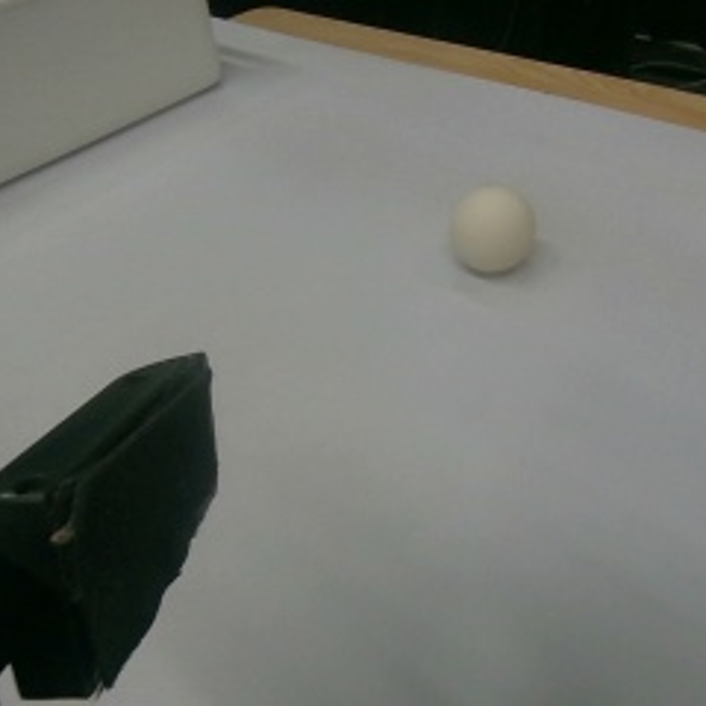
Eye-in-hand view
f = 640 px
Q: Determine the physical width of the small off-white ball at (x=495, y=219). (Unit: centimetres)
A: 3.7 cm
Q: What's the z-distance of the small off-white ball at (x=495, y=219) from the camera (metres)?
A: 0.284 m
